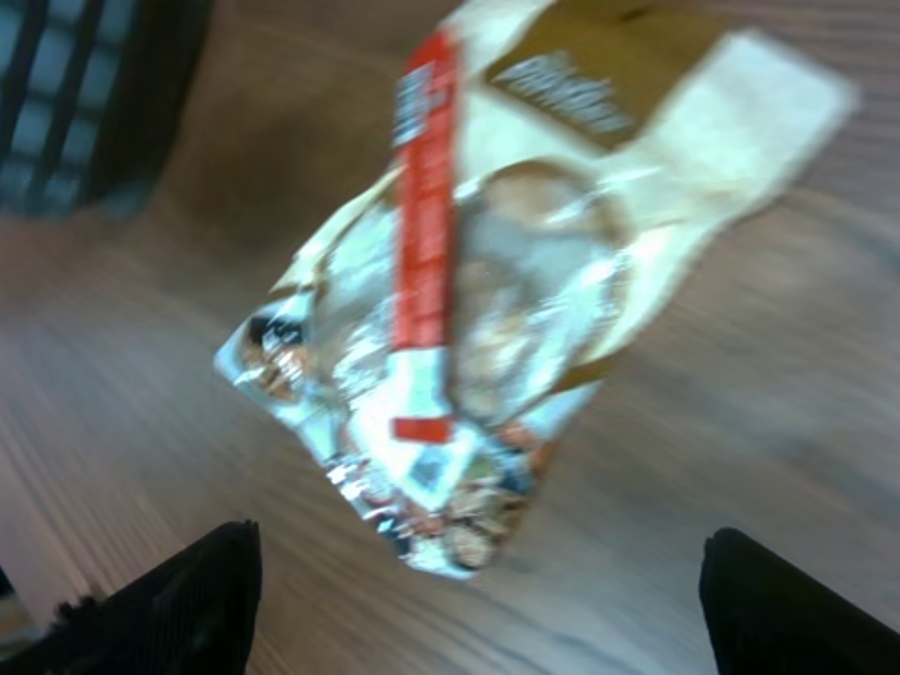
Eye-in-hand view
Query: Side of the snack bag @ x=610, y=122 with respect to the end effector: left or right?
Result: right
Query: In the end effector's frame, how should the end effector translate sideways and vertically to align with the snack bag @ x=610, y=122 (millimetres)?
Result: right by 41, then up by 51
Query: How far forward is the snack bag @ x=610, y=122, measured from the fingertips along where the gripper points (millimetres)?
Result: 142
